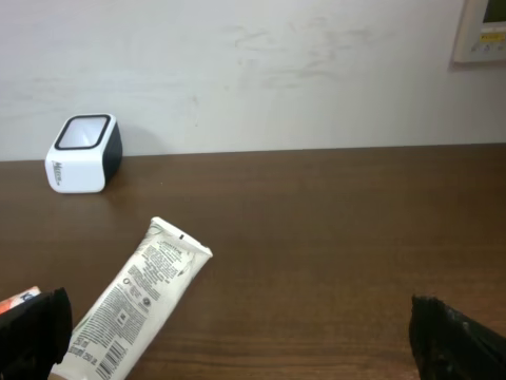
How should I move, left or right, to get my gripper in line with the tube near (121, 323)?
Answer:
left
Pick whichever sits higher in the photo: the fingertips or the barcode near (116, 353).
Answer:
the fingertips
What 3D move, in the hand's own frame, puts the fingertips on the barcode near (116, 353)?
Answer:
left by 83 millimeters, down by 137 millimeters and forward by 101 millimeters
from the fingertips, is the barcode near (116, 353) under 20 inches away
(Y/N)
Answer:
Y
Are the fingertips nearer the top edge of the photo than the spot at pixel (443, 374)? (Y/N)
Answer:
Y
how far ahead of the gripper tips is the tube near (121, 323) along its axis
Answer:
120 millimeters
